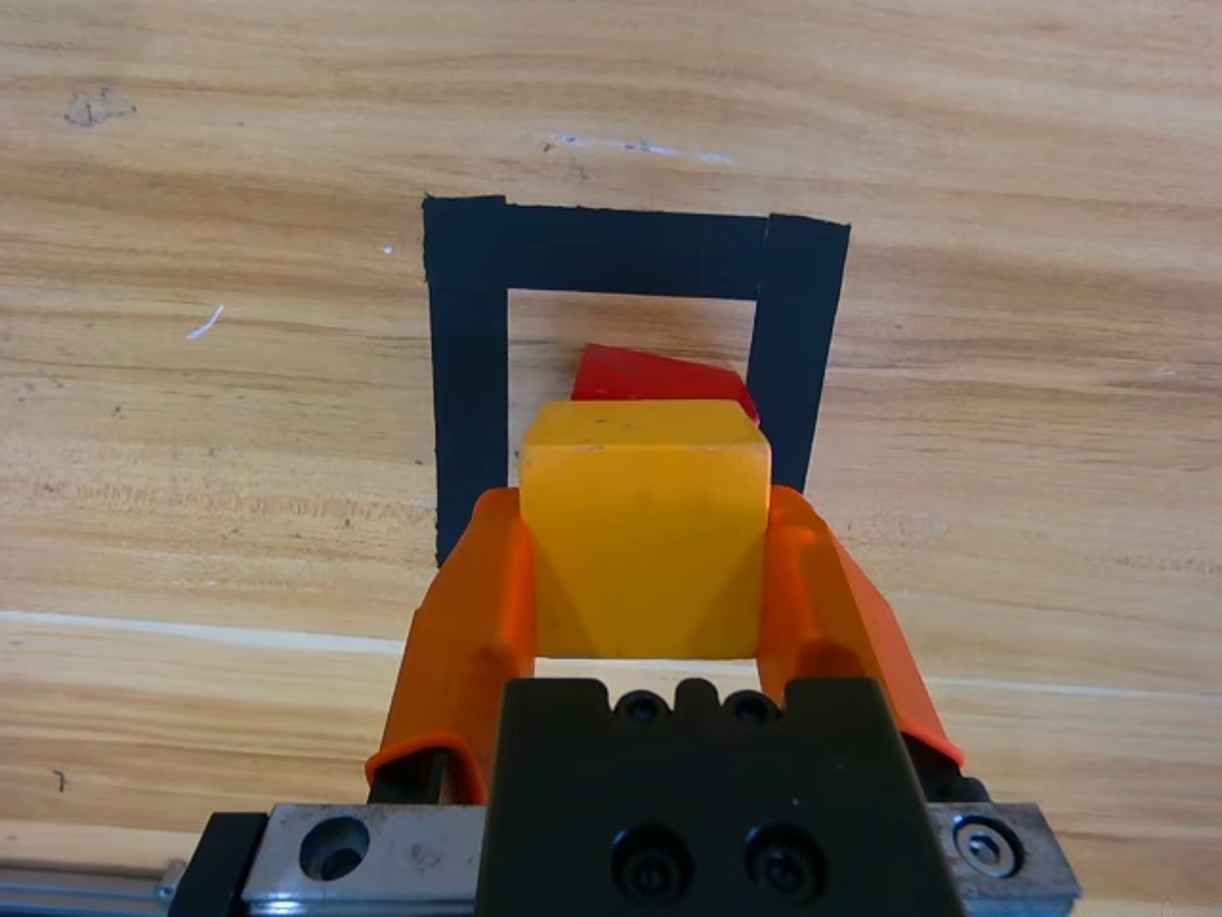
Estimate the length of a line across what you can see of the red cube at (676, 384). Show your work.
Physical size ~ 4.2 cm
Endpoints: (576, 371), (748, 394)
Apparent size = sqrt((748 - 576)**2 + (394 - 371)**2) = 174 px
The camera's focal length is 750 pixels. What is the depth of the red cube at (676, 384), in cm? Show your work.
Distance = focal length * physical size / apparent size = 750 * 4.2 / 174 = 18.1 cm
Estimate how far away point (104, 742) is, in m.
0.25
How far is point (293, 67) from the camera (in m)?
0.17
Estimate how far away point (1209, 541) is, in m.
0.21
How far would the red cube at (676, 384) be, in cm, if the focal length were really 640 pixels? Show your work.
Distance = focal length * physical size / apparent size = 640 * 4.2 / 174 = 15.4 cm
